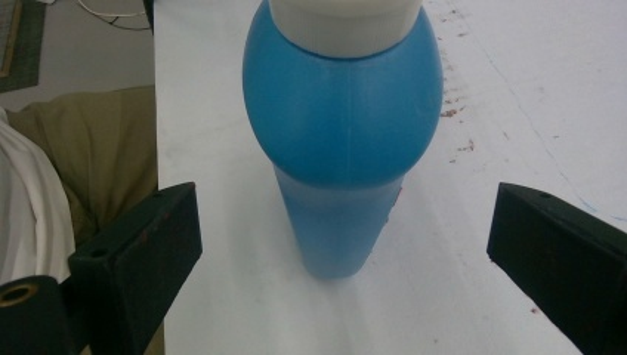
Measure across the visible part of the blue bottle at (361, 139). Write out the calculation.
Physical size ≈ 4.1 cm
Edge pixels: (258, 139), (429, 139)
Size in the image = 429 − 258 = 171 px
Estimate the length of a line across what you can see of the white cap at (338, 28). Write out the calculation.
Physical size ≈ 2.7 cm
Edge pixels: (278, 28), (410, 28)
Size in the image = 410 − 278 = 132 px
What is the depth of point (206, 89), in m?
0.28
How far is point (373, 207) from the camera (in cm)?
9.6
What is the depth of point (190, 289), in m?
0.21
